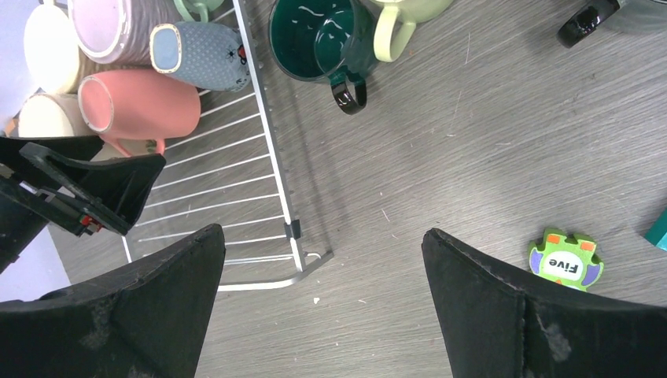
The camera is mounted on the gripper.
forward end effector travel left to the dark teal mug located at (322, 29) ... 28.0 cm.
